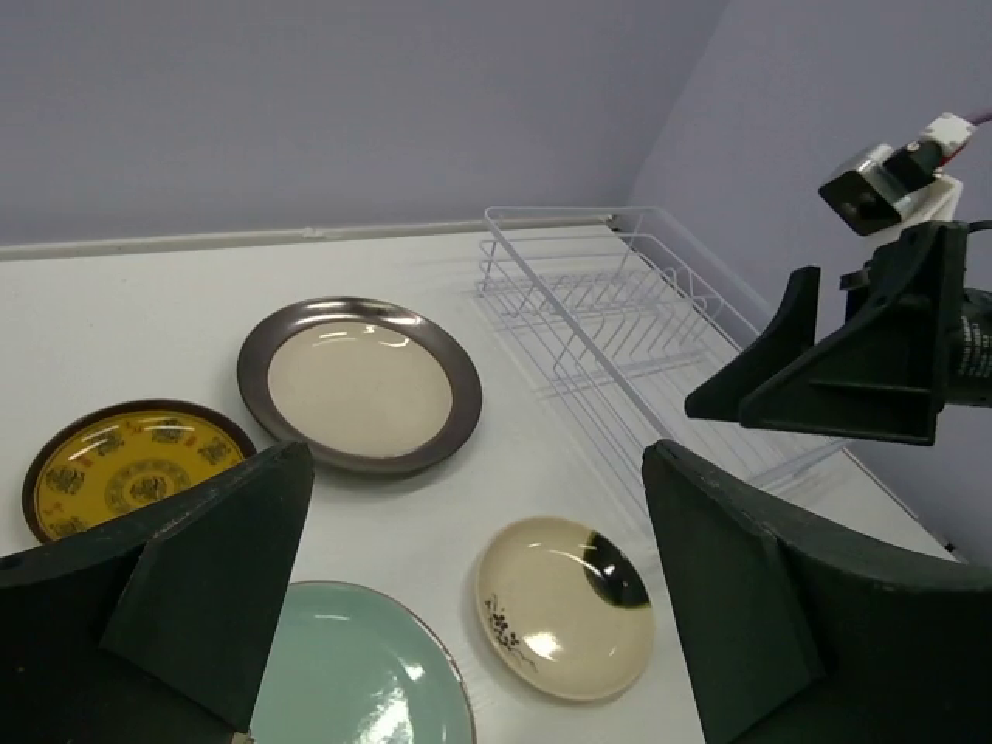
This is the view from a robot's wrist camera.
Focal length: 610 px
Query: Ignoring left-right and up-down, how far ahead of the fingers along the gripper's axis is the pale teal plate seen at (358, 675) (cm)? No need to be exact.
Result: 2
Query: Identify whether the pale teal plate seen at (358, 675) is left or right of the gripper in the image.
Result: left
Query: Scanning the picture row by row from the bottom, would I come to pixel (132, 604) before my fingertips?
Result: yes
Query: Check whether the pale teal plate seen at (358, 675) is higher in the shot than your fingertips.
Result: no
